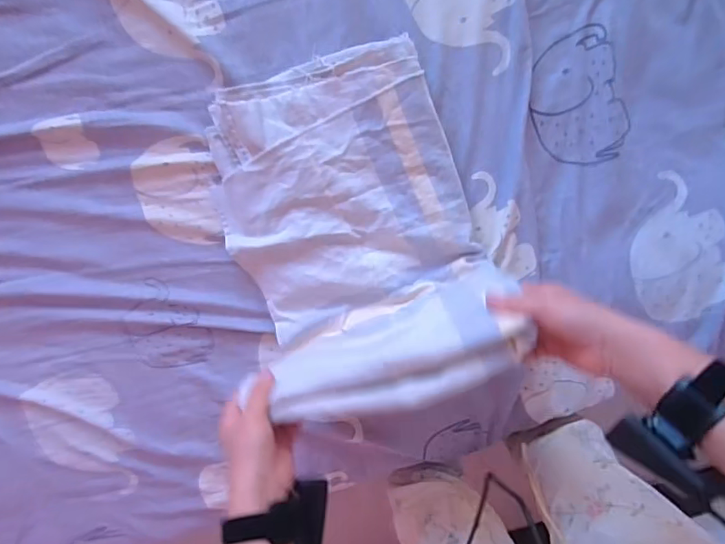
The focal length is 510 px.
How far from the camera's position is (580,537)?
58.3 centimetres

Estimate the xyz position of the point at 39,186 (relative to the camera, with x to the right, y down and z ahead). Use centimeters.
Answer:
(-44.4, -11.8, 69.7)

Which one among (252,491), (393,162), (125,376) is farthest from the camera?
(125,376)

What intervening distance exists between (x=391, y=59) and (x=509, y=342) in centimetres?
36.9

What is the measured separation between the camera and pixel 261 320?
0.71 metres

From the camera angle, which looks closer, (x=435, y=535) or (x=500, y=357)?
(x=500, y=357)

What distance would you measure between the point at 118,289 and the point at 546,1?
2.285ft

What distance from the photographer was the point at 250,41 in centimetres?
66.4

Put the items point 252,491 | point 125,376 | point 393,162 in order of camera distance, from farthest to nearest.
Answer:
1. point 125,376
2. point 393,162
3. point 252,491

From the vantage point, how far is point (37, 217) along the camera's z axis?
0.70 meters

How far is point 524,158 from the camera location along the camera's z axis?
67.5 cm

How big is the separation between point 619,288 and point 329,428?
45.4cm

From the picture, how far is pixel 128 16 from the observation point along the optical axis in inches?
26.04

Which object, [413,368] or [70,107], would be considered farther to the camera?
[70,107]

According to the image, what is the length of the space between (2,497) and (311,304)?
55.1cm

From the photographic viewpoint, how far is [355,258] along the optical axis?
67.5 cm

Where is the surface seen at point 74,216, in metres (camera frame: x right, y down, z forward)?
(-0.398, -0.076, 0.700)

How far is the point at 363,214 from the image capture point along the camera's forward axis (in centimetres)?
66.9

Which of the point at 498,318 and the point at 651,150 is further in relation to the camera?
the point at 651,150

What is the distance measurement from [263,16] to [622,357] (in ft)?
1.91

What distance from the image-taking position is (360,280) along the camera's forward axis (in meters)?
0.67

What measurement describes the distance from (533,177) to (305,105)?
31.5cm

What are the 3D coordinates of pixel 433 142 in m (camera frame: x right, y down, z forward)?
(0.090, -0.165, 0.646)
